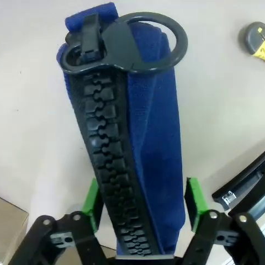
3D distance between the surface at <131, 61> and the surface at <20, 155>: 17.2 cm
camera depth of the surface at <103, 131>: 8.9 cm
the surface at <131, 61> depth: 8.1 cm
more remote of the surface at <103, 40> and the surface at <56, 188>: The surface at <56, 188>
